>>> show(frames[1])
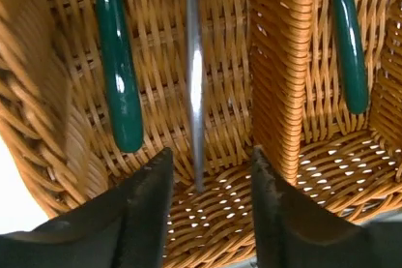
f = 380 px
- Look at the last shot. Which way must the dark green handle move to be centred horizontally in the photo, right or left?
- Right.
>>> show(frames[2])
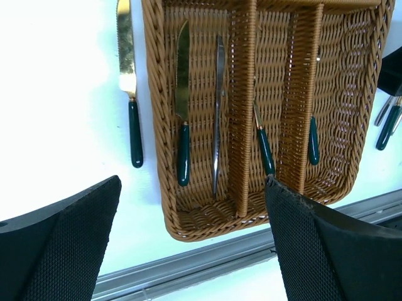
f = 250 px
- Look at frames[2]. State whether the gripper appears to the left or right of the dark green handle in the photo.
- Right.
